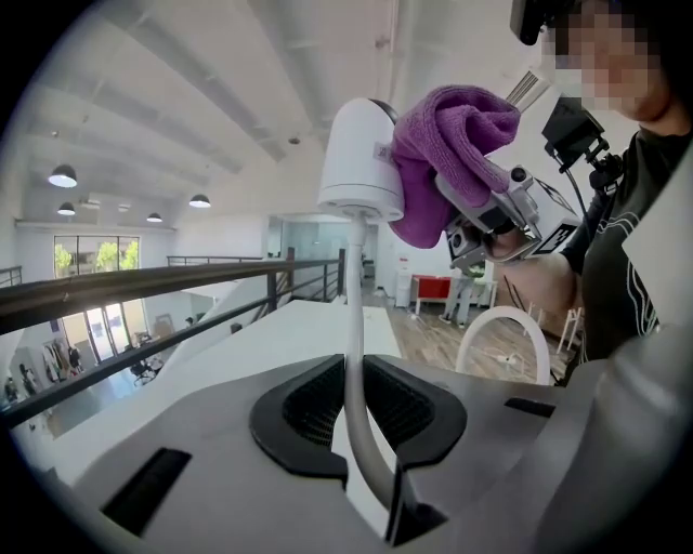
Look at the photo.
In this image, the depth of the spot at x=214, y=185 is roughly 4.5 m.
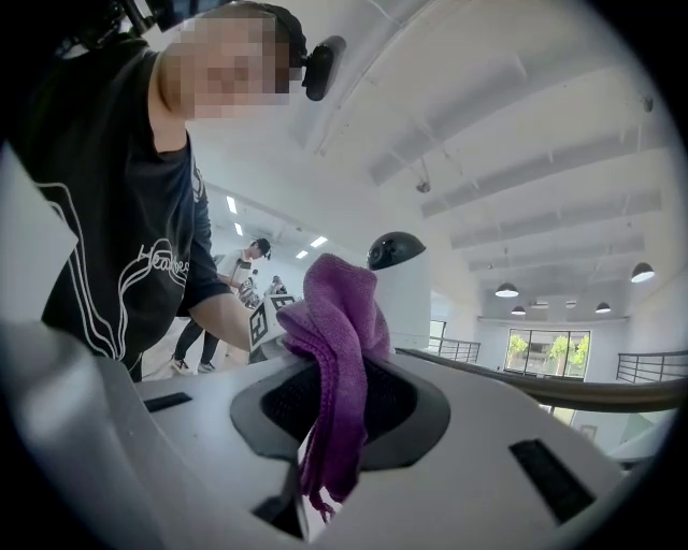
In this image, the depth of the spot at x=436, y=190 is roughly 3.1 m.
